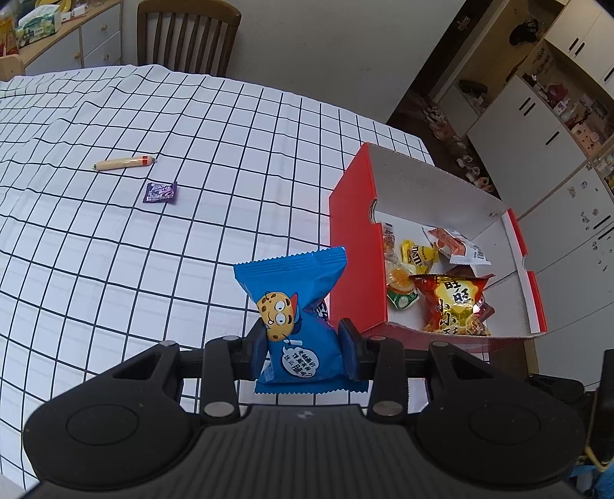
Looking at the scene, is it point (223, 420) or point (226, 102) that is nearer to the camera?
point (223, 420)

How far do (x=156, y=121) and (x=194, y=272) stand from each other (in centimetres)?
26.8

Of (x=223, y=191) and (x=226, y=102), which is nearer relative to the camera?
(x=223, y=191)

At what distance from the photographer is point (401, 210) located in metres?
0.408

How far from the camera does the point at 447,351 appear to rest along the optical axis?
8.6 cm

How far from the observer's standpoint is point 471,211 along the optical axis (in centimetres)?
39.6

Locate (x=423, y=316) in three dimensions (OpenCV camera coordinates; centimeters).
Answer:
(15.7, 7.9, 35.0)

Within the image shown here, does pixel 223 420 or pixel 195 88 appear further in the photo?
pixel 195 88

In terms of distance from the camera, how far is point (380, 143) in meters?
0.511

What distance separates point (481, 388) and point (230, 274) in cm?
27.4

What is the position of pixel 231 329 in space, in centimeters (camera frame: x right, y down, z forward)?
(-7.2, 7.4, 27.6)

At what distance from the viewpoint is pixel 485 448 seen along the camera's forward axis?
41 millimetres

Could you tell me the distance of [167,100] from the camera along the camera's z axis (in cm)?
39.8

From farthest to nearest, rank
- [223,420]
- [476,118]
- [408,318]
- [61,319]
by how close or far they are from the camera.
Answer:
[476,118] > [408,318] > [61,319] > [223,420]

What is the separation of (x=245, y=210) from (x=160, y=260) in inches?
4.75

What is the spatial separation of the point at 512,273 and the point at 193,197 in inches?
18.38

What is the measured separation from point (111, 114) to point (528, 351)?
7.485ft

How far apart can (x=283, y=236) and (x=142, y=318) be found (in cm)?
18.7

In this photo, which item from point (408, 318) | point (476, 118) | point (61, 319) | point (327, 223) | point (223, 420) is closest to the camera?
point (223, 420)

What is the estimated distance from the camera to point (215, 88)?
17.59 inches

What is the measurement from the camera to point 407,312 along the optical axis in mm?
345

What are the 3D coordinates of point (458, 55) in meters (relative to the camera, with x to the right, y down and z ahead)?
(1.569, -2.045, 2.077)

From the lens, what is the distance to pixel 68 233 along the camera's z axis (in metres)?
0.254
